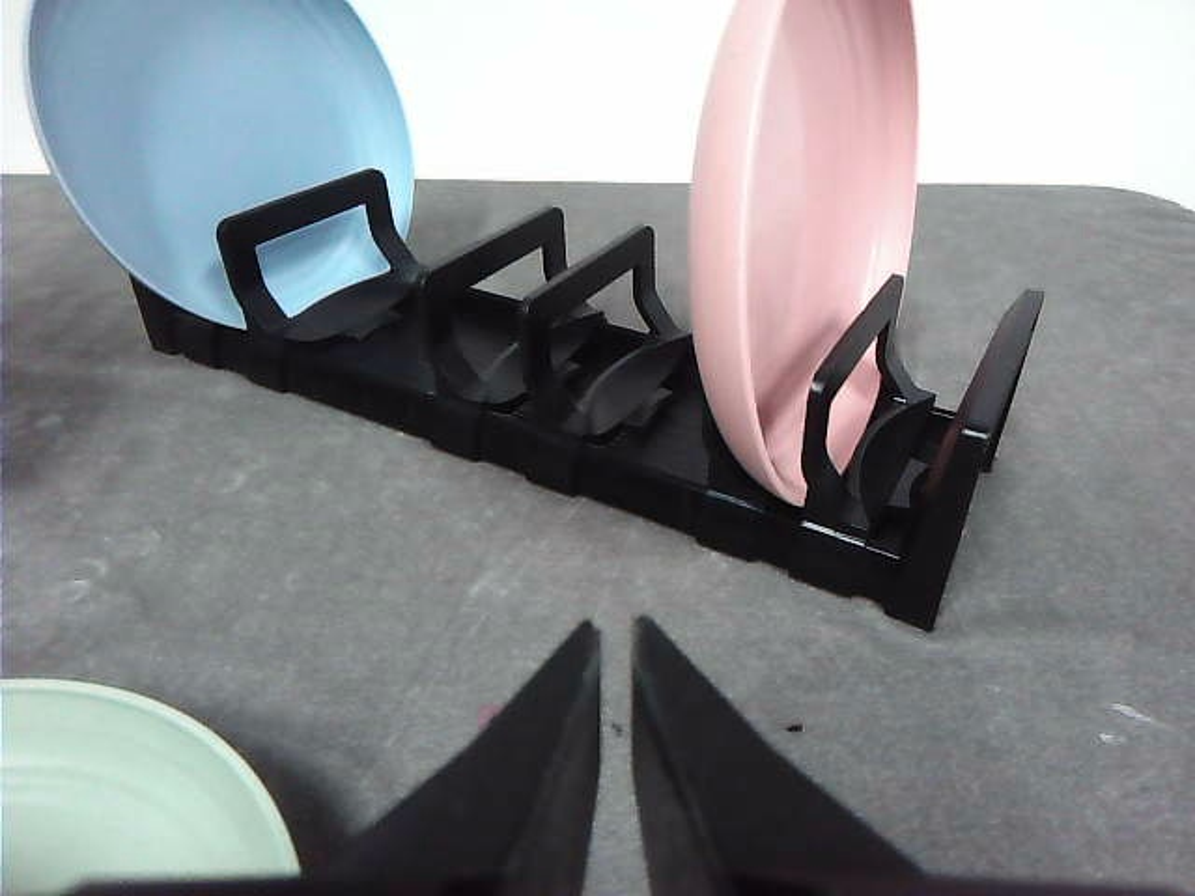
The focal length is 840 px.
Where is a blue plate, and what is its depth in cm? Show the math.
Pixel: (206, 148)
Opposite edges: (47, 164), (411, 164)
Size in pixels = 411 - 47 = 364 px
Actual size ≈ 18.9 cm
Depth = focal length × actual size / size in pixels = 840 × 18.9 / 364 = 43.6 cm
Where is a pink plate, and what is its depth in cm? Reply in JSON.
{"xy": [803, 226], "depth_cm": 34.0}
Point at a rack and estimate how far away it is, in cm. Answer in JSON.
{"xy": [617, 400], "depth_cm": 36.6}
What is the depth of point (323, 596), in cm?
29.4
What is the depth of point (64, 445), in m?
0.367
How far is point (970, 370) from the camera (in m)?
0.436
